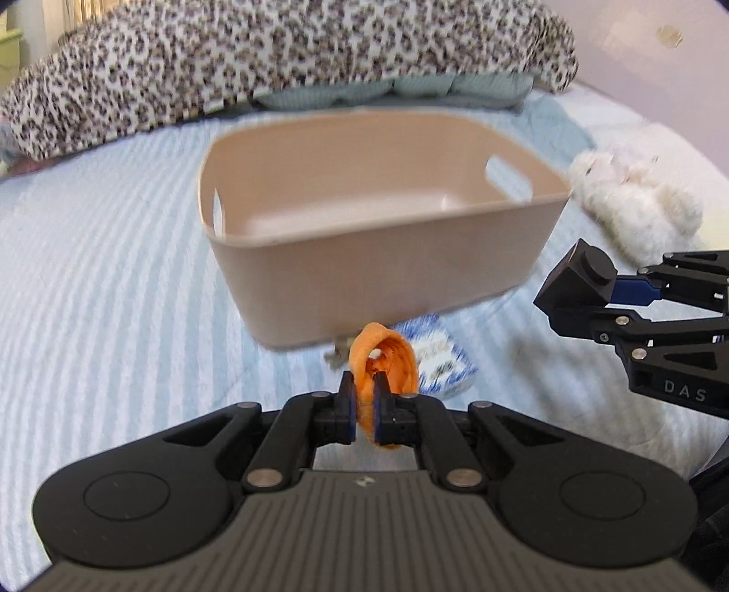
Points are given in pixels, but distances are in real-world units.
dist the spot at column 464, row 247 to the spot at column 614, row 317: 0.110 m
dist the spot at column 494, row 425 to the spot at column 399, row 95: 0.794 m
dist the spot at column 539, row 65 to the spot at column 272, row 176: 0.776 m
more distant of the spot at column 399, row 95 / the spot at column 614, row 317: The spot at column 399, row 95
distant one of the spot at column 494, row 425, the spot at column 272, row 176: The spot at column 272, row 176
the spot at column 464, row 247 depth (from camera): 0.218 m
